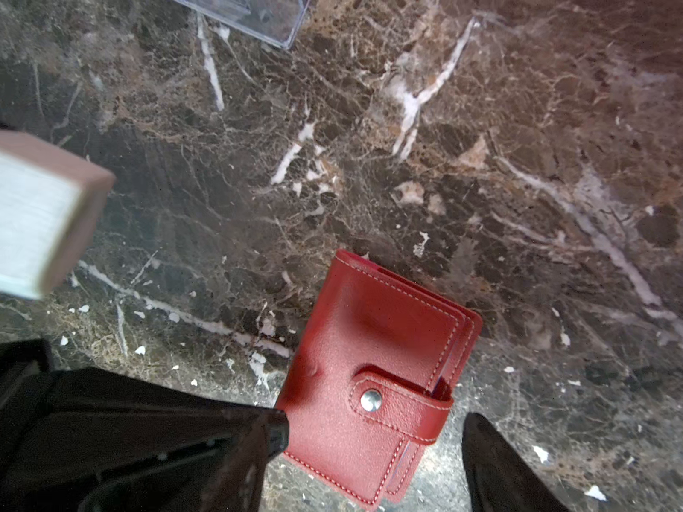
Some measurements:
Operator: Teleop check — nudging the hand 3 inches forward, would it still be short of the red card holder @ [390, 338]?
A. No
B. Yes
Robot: A
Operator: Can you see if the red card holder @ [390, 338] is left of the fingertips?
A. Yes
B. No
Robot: B
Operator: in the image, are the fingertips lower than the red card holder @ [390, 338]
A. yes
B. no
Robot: A
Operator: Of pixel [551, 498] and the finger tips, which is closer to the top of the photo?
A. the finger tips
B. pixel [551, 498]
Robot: A
